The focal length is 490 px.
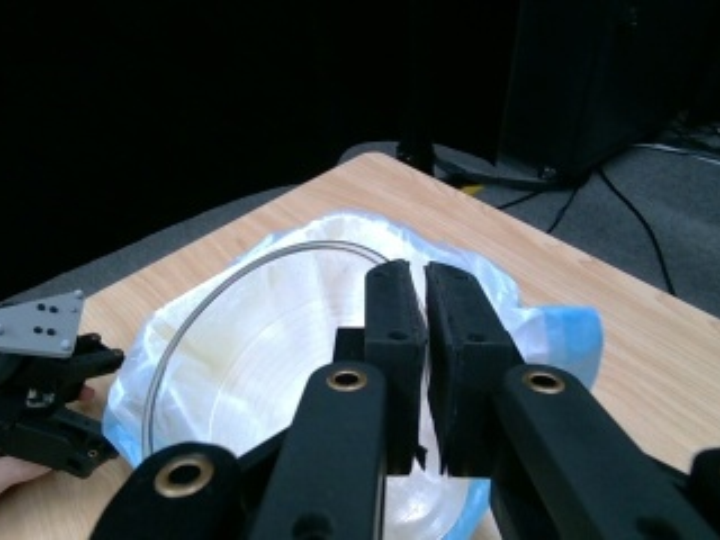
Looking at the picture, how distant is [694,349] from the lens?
385 millimetres

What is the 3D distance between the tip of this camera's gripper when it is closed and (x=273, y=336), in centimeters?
22.3

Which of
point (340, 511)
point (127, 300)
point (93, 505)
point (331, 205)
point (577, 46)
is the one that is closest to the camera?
point (340, 511)

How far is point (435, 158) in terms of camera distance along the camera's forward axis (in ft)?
5.624

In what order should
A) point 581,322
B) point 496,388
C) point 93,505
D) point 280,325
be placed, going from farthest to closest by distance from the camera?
point 93,505 > point 280,325 > point 581,322 > point 496,388

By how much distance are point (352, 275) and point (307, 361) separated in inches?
2.58

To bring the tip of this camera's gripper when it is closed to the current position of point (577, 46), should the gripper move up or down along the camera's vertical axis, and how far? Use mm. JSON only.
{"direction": "up", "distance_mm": 616}

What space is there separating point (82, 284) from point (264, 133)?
0.559 meters

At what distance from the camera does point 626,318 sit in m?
0.416

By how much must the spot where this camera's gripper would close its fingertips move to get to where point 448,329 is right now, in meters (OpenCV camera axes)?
(0.003, 0.002, -0.029)

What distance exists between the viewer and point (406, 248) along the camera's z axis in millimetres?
297

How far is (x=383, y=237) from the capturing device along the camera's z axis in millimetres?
310

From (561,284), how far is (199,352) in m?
0.329

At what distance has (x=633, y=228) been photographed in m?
1.450

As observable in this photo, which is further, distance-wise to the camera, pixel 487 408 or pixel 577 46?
pixel 577 46

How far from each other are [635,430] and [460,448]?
331 mm

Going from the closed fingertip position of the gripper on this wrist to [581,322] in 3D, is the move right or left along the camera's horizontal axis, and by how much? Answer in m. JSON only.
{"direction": "right", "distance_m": 0.089}

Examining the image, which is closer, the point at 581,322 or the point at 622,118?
the point at 581,322

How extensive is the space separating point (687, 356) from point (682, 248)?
1.197m

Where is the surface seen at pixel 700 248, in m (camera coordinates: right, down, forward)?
(0.976, -0.061, 1.361)

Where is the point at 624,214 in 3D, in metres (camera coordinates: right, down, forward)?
(0.828, -0.173, 1.500)

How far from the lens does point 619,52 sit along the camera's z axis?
1334 millimetres

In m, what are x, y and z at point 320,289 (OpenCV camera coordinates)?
(-0.027, 0.013, 0.335)

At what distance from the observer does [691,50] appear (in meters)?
1.639

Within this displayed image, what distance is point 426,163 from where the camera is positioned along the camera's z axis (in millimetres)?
1678

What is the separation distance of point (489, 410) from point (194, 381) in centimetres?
21.4

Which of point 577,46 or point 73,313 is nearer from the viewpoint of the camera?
point 73,313
